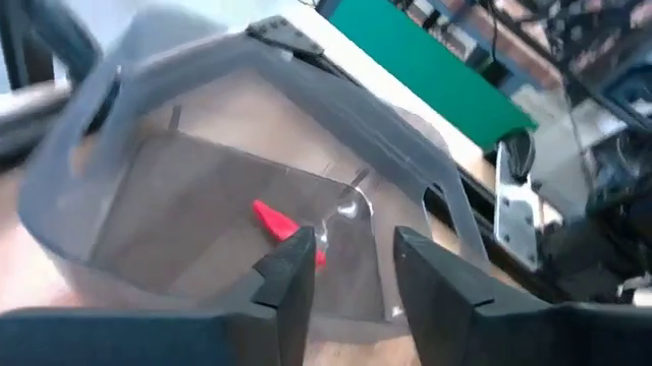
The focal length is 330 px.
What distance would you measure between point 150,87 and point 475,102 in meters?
1.12

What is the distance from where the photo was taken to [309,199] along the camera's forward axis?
0.25 metres

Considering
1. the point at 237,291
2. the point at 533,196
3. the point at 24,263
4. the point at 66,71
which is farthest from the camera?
the point at 533,196

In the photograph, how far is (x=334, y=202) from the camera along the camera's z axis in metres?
0.26

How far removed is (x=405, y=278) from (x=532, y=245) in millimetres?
286

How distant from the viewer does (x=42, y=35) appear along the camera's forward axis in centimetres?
18.4

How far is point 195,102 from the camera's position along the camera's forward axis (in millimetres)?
249

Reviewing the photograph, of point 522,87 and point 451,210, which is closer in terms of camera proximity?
point 451,210

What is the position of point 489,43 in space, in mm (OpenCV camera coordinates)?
(532, -470, 1078)

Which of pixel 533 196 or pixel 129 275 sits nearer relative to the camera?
pixel 129 275

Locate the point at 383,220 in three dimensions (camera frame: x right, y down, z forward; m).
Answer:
(0.045, 0.028, 0.266)

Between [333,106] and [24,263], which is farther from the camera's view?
[333,106]

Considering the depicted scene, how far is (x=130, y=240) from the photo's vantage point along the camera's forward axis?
6.82 inches

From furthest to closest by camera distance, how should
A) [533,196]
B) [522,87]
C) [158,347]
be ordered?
[522,87], [533,196], [158,347]

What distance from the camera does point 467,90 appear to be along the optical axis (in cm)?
111.4

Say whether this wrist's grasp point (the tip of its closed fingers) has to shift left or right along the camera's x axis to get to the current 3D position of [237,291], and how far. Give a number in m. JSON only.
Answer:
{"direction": "left", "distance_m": 0.027}

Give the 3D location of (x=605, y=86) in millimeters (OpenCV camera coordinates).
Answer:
(141, -50, 166)

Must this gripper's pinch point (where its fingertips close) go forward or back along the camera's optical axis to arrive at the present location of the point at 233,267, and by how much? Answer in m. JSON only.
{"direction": "forward", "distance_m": 0.082}

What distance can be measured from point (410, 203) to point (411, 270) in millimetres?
162

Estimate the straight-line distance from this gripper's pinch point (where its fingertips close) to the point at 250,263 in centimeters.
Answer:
10.8

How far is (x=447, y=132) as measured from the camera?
417mm

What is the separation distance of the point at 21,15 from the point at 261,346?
9.60 inches

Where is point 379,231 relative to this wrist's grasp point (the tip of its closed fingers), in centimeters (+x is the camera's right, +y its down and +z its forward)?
(3.1, 1.7, 15.2)

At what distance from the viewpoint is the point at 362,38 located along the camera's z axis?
3.865 feet

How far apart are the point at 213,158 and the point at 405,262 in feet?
0.57

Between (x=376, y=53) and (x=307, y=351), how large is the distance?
116.1 centimetres

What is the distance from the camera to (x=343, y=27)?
3.908ft
